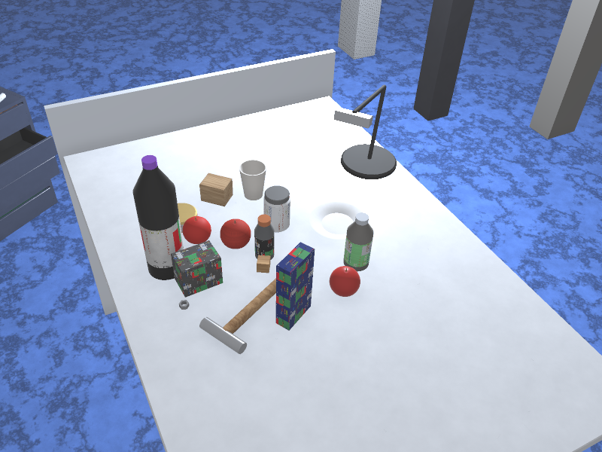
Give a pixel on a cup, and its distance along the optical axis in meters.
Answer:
(253, 178), 1.526 meters

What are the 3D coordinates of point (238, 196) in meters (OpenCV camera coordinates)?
(-0.170, -0.079, 1.595)

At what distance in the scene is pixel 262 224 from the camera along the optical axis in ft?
4.418

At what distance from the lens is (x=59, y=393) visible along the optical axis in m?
1.927

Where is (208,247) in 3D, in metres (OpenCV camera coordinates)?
(-0.209, 0.049, 1.324)

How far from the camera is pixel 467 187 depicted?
111.75 inches

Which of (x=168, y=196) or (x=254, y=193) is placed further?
(x=254, y=193)

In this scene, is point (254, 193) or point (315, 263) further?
point (254, 193)

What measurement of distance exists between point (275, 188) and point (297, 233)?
0.131 meters

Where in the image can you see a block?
(216, 189)

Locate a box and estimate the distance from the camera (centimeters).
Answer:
[197, 268], 128.4 centimeters

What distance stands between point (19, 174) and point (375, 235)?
1.487m

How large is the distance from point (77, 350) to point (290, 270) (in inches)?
48.72

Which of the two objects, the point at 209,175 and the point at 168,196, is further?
the point at 209,175

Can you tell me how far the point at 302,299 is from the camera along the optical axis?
125.4cm

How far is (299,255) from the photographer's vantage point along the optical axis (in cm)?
117.9

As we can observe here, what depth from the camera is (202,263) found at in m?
1.287

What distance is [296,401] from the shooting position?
3.721ft

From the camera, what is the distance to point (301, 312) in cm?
127.8

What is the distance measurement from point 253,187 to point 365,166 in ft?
1.141

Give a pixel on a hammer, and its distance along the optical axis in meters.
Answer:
(238,321), 1.246 meters
